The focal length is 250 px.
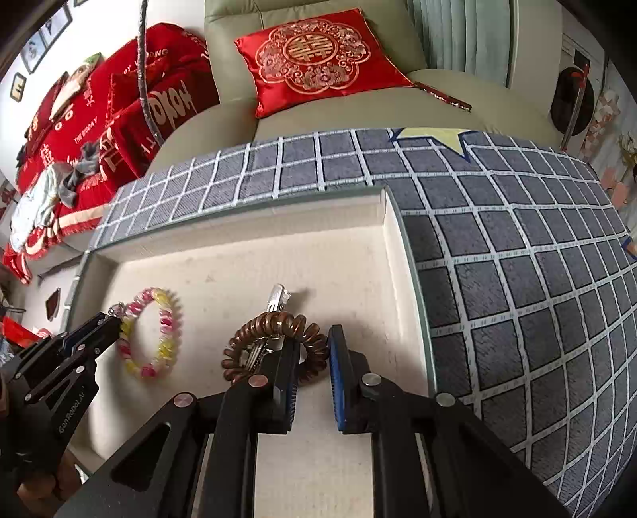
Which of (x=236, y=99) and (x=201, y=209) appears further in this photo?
(x=236, y=99)

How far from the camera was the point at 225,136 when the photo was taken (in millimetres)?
443

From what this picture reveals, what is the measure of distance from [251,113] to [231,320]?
622 millimetres

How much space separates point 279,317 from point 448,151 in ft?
0.718

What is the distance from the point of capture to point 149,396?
0.129 m

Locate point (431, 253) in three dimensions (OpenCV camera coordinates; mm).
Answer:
(78, -12, 146)

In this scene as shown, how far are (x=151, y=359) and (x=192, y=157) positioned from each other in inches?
15.39

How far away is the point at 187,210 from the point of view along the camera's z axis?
21.7 centimetres

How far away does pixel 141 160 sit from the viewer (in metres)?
0.545

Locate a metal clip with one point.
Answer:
(276, 298)

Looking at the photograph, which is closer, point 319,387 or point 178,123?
point 319,387

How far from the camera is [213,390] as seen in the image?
0.127m

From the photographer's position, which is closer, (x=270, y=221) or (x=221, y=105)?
(x=270, y=221)

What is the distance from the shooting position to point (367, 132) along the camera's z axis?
8.82 inches

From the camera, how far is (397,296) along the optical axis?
0.134m

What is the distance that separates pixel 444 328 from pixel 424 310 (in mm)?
40

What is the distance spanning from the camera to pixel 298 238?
0.168 meters

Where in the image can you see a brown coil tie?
(274, 342)

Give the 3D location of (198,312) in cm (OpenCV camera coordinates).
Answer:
(-7.8, 2.8, 15.4)
